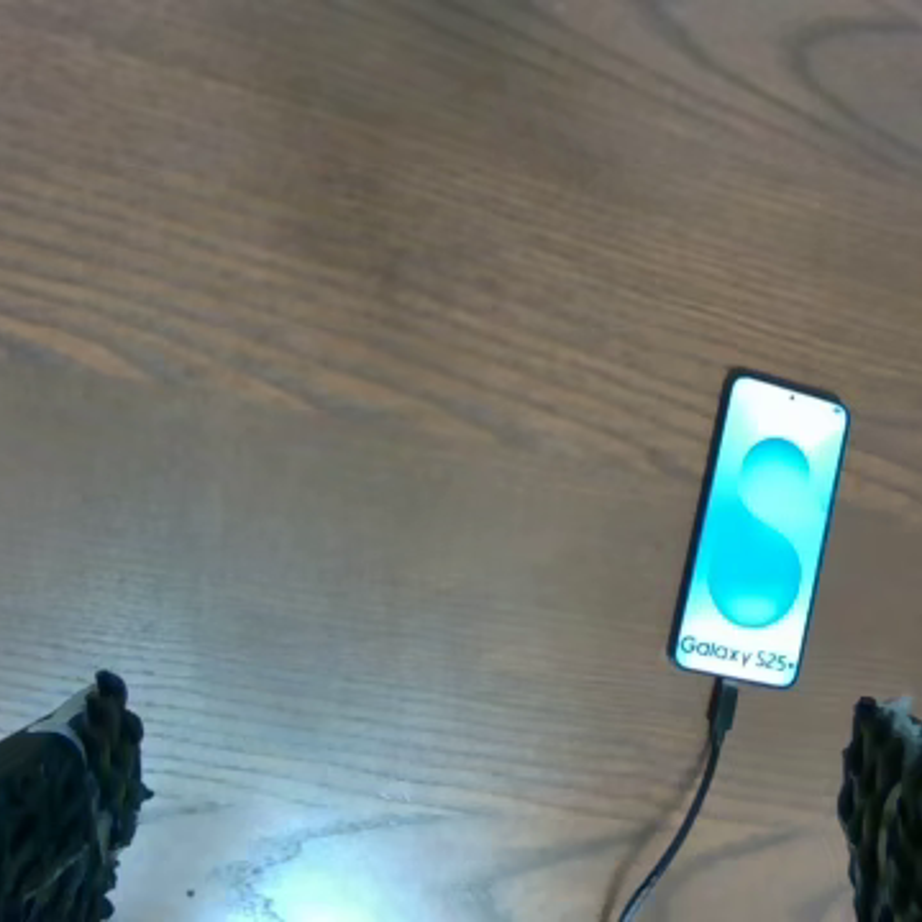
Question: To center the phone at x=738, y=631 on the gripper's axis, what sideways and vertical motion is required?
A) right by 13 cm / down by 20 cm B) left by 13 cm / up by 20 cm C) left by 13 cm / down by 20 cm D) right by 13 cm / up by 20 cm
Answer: A

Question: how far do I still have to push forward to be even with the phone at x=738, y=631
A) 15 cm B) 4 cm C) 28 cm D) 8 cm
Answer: C

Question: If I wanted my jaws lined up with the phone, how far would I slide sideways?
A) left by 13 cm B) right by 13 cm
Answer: B

